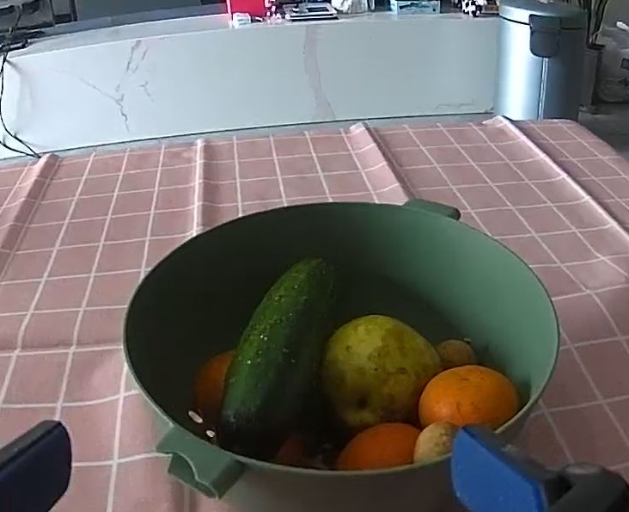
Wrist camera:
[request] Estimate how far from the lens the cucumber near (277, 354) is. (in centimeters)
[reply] Around 26.9 cm.
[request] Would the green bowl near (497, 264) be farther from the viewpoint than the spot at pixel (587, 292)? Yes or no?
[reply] No.
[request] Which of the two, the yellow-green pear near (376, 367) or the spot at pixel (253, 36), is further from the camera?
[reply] I'd go with the spot at pixel (253, 36).
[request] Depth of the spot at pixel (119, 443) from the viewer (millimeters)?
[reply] It's about 315 mm away.
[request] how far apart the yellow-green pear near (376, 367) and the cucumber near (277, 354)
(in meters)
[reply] It's about 0.046 m.
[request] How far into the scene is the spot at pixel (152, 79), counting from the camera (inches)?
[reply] Roughly 68.0 in.
